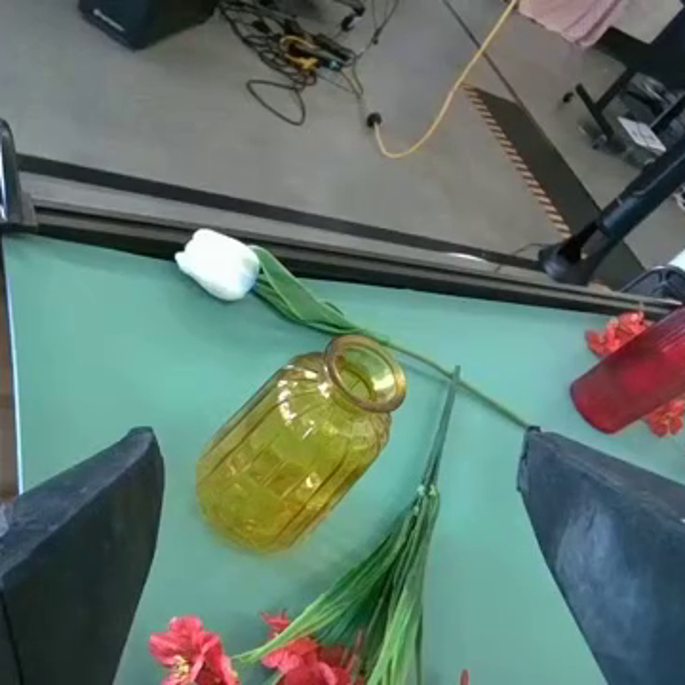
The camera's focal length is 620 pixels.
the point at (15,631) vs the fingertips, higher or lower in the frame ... lower
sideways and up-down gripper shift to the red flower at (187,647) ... left by 2.1 inches, then down by 5.6 inches
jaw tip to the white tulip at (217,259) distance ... 10.5 inches
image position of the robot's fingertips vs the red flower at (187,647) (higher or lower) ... higher
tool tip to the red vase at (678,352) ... 16.7 inches
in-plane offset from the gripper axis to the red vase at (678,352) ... right by 10.4 inches, then down by 3.8 inches
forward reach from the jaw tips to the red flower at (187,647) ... 3.7 inches
